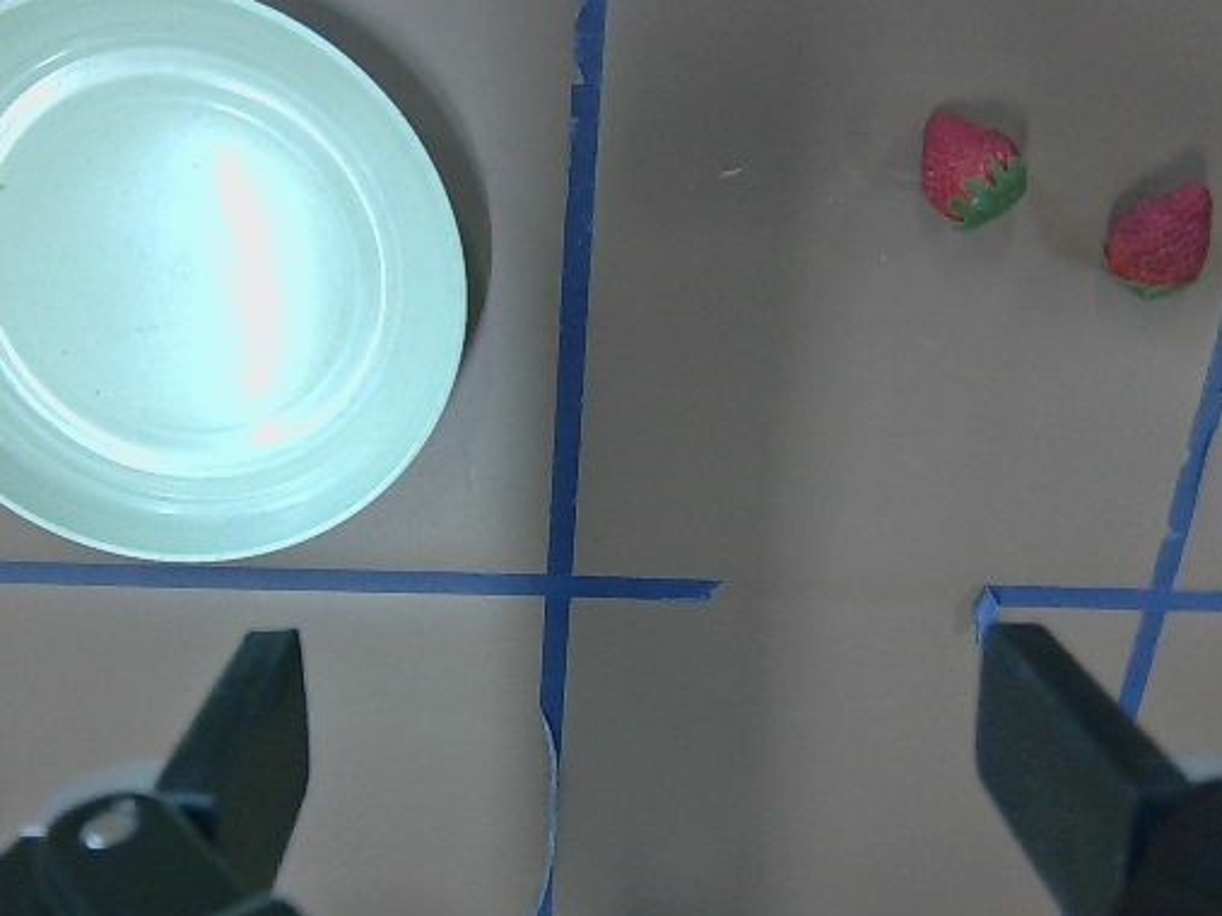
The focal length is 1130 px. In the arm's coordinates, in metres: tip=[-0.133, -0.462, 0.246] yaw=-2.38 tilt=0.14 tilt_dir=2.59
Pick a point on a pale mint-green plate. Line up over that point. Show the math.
Pale mint-green plate: pixel (162, 268)
Spot straight below the gripper: (580, 254)
Error right in the image ≈ -0.144 m
Error up in the image ≈ 0.000 m
Image right, in the arm's axes = (cos(yaw), sin(yaw)) = (cos(-2.38), sin(-2.38)) = (-0.724, -0.690)
Image up, in the arm's axes = (-sin(yaw), cos(yaw)) = (0.690, -0.724)
Move = error right * image right + error up * image up = -0.144 * (-0.724, -0.690) + 0.000 * (0.690, -0.724) = (0.104, 0.099) m
Target = tip + move = (-0.133, -0.462) + (0.104, 0.099) = (-0.029, -0.363) m
Distance to move = sqrt(0.104^2 + 0.099^2) = 0.144 m
Lined up already (within 0.02 m)? 0.144 >= 0.02, so no
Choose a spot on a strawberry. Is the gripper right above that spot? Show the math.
Strawberry: pixel (970, 165)
Spot straight below the gripper: (580, 254)
Error right in the image ≈ 0.124 m
Error up in the image ≈ 0.033 m
Image right, in the arm's axes = (cos(yaw), sin(yaw)) = (cos(-2.38), sin(-2.38)) = (-0.724, -0.690)
Image up, in the arm's axes = (-sin(yaw), cos(yaw)) = (0.690, -0.724)
Move = error right * image right + error up * image up = 0.124 * (-0.724, -0.690) + 0.033 * (0.690, -0.724) = (-0.067, -0.109) m
Target = tip + move = (-0.133, -0.462) + (-0.067, -0.109) = (-0.200, -0.571) m
Distance to move = sqrt((-0.067)^2 + (-0.109)^2) = 0.128 m
Lined up (within 0.02 m)? 0.128 >= 0.02, so no
